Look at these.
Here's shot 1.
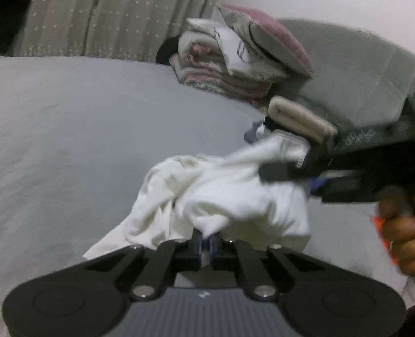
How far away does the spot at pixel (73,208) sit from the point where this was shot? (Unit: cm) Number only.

18.9

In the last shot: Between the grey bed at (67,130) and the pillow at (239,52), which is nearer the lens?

grey bed

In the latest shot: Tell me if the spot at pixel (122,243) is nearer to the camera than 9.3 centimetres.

No.

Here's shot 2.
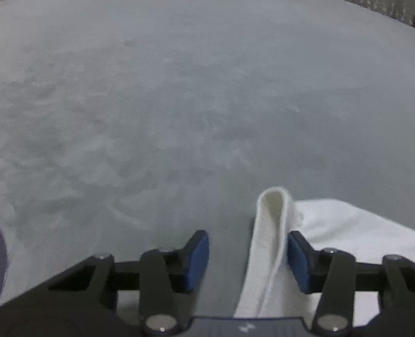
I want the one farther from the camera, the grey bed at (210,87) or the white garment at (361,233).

grey bed

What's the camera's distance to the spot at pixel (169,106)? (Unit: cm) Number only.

26.7

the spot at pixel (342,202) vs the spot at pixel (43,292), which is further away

spot at pixel (342,202)

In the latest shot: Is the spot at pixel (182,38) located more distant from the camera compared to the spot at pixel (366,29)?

No.

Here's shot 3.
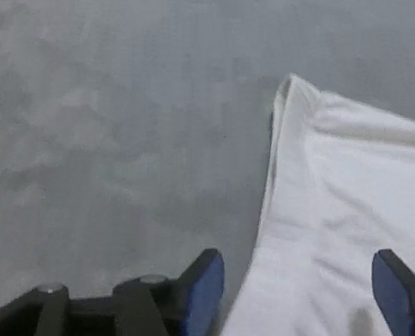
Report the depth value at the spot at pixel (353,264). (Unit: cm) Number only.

19.5

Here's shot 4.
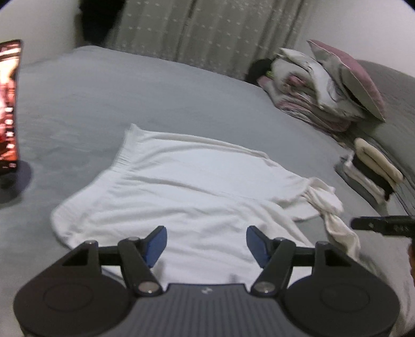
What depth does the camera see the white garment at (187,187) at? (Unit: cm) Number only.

26.6

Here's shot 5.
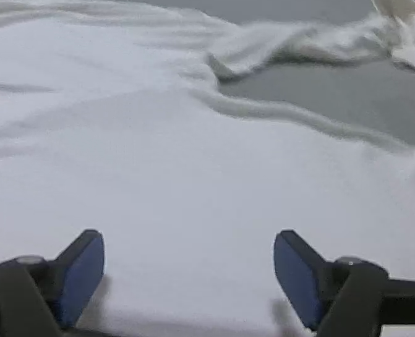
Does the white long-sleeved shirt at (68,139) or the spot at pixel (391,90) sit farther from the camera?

spot at pixel (391,90)

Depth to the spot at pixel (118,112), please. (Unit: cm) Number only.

24.9

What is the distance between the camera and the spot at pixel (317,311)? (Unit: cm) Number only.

9.9

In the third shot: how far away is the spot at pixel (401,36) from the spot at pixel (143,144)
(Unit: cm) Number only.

23.1

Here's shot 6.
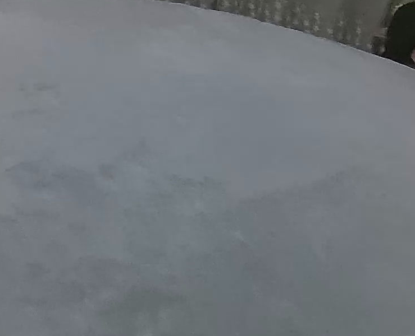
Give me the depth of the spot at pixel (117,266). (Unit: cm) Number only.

19.7

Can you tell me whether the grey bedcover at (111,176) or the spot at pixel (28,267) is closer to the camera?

spot at pixel (28,267)

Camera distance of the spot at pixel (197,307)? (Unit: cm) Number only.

18.5

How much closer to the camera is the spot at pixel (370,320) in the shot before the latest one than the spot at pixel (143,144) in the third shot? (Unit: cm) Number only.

16.3

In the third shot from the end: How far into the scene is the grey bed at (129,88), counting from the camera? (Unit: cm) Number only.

54.3

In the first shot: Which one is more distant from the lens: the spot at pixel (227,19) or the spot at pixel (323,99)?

spot at pixel (227,19)

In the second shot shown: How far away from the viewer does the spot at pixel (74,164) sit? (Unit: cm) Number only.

20.4

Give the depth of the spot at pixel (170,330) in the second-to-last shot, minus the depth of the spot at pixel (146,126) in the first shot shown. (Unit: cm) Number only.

-26.0

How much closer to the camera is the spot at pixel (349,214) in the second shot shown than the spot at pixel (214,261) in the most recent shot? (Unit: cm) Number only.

4.2

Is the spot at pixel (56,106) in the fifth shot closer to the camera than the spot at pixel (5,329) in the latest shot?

No.

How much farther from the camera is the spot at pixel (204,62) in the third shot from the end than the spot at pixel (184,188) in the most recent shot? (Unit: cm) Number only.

191.5

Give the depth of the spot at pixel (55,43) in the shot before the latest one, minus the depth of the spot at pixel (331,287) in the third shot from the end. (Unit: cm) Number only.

25.3

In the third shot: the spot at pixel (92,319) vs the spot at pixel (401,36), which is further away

spot at pixel (401,36)

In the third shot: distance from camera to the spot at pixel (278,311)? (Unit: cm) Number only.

17.7

